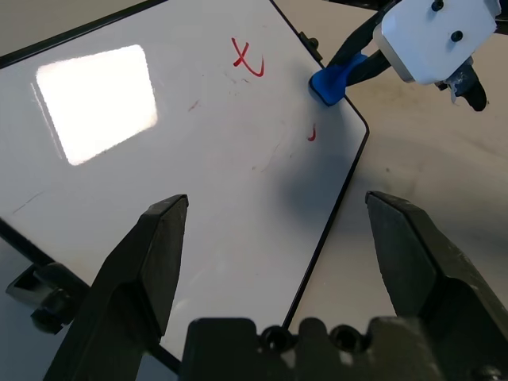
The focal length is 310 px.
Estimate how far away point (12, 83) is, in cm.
14.3
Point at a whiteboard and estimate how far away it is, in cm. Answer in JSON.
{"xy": [145, 110], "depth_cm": 18.0}
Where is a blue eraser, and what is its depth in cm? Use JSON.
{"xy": [329, 82], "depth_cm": 28.8}
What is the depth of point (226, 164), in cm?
20.2
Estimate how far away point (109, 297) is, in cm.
7.1
